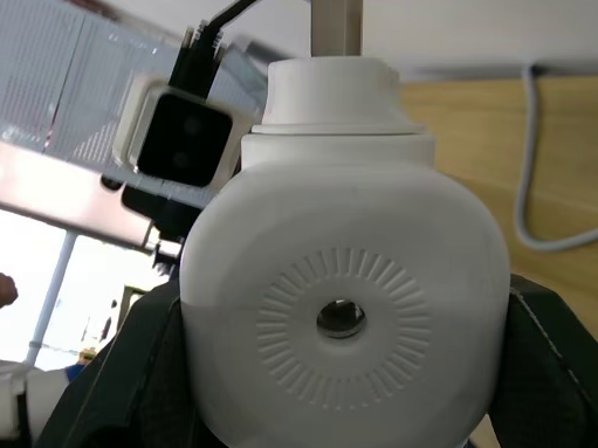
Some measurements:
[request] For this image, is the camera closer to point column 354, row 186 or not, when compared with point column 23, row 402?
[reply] yes
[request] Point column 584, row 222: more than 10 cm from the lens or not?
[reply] yes
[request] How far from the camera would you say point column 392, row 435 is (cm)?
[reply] 8.3 cm
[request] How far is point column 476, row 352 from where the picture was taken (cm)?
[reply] 7.8 cm
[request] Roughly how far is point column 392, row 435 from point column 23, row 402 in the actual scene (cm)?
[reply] 30.2 cm
